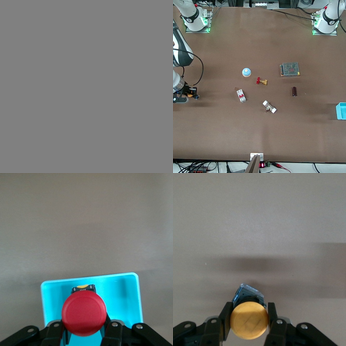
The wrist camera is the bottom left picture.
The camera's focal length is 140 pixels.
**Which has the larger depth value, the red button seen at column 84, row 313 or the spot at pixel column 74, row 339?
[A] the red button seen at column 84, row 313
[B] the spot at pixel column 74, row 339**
[B] the spot at pixel column 74, row 339

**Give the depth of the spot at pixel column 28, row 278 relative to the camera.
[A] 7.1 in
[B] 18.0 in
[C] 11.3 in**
[C] 11.3 in

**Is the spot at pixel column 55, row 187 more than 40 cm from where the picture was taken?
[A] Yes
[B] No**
[B] No

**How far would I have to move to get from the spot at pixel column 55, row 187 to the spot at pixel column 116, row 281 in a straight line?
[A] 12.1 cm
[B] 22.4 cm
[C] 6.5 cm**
[B] 22.4 cm

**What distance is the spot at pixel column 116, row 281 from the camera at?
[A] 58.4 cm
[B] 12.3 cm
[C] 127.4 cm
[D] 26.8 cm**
[D] 26.8 cm

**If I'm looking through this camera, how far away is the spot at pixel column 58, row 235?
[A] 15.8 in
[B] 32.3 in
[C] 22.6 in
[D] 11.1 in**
[D] 11.1 in

